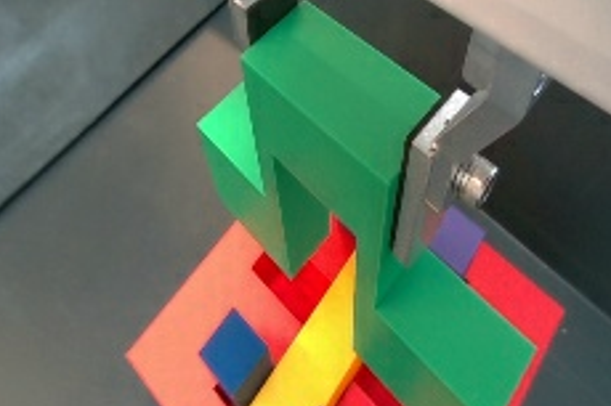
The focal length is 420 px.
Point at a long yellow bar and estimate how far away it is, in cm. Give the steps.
Location: (320, 362)
Edge pixels: (282, 361), (338, 396)
Span in pixels = √((338 - 282)² + (396 - 361)²) = 66 px
Actual span ≈ 4.0 cm
Distance from the camera = focal length × actual span / span in pixels = 420 × 4.0 / 66 = 25.5 cm
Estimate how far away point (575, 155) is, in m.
0.308
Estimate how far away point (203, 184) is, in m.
0.419
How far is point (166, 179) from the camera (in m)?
0.422
